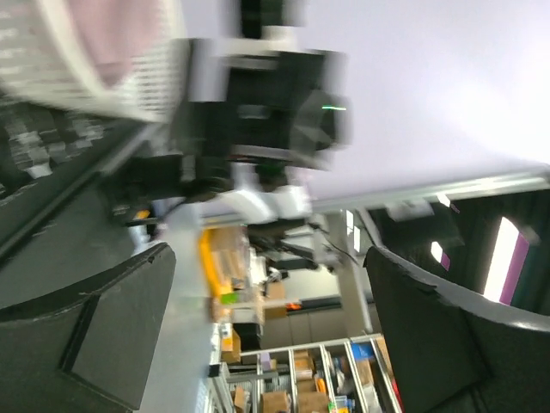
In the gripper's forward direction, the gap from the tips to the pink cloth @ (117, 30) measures 27.9 centimetres.
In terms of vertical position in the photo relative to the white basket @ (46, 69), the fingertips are further down.
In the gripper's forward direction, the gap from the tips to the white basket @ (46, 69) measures 14.3 centimetres.
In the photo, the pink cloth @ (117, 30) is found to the left of the gripper.
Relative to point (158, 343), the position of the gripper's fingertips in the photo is higher.
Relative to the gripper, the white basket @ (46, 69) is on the left.
